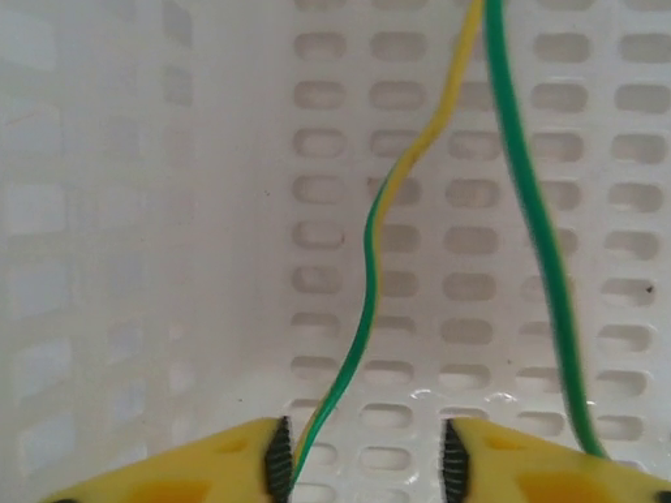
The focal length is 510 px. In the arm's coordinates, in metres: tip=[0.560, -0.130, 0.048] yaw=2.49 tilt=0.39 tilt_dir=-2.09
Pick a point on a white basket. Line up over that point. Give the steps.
White basket: at (176, 116)
Spot straight below the gripper: (369, 413)
Offset right in the image ≈ -0.032 m
Offset up in the image ≈ 0.059 m
Image right, in the arm's axes = (cos(yaw), sin(yaw)) = (cos(2.49), sin(2.49)) = (-0.795, 0.606)
Image up, in the arm's axes = (-sin(yaw), cos(yaw)) = (-0.606, -0.795)
Move = offset right × image right + offset up × image up = -0.032 × (-0.795, 0.606) + 0.059 × (-0.606, -0.795) = (-0.010, -0.066) m
Target = tip + move = (0.560, -0.130) + (-0.010, -0.066) = (0.550, -0.196) m
Length of the move = √((-0.010)² + (-0.066)²) = 0.067 m
Lined up before the move (within 0.02 m)? 0.067 ≥ 0.02, so no
